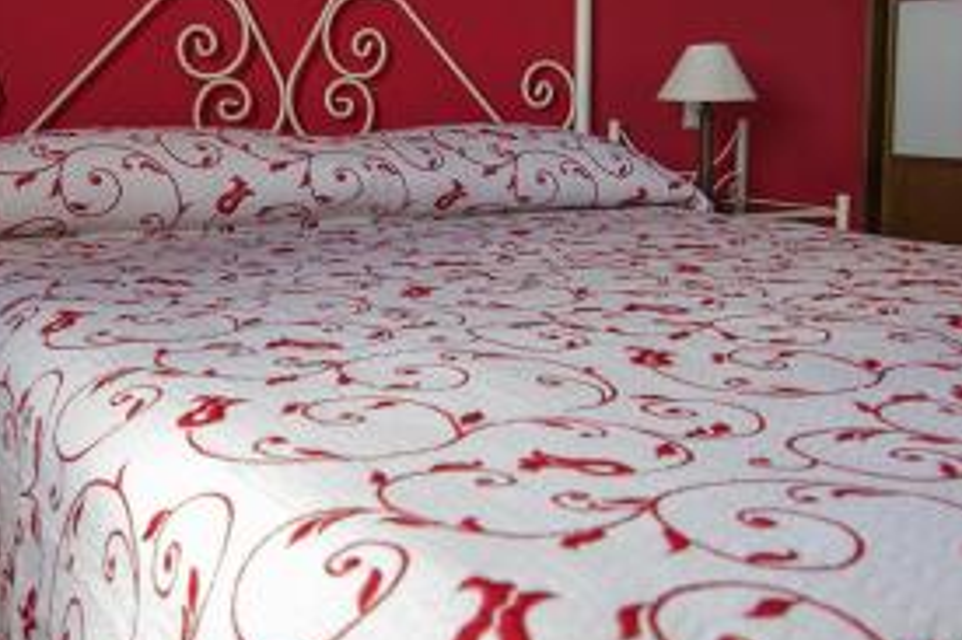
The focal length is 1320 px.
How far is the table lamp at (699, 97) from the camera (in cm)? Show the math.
Opposite edges: (718, 41), (708, 198)
Actual size ≈ 34.9 cm
Apparent size = √((718 - 708)² + (198 - 41)²) = 157 px
Distance from the camera = focal length × actual size / apparent size = 1320 × 34.9 / 157 = 293.4 cm
